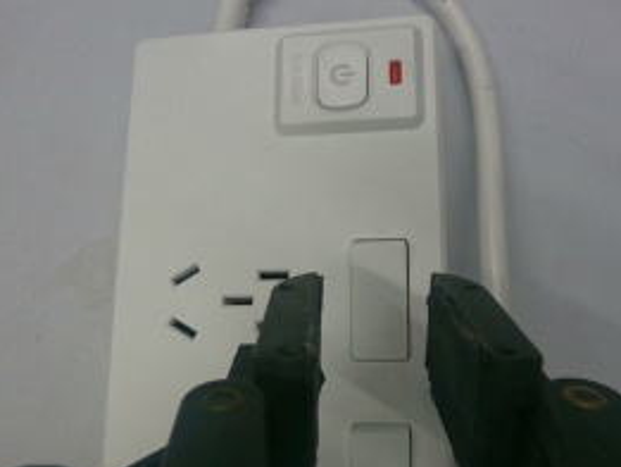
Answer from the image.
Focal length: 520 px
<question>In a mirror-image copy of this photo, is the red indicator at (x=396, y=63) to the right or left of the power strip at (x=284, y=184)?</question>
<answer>left</answer>
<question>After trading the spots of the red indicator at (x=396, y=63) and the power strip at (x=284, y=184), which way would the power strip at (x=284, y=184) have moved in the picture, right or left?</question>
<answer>right</answer>
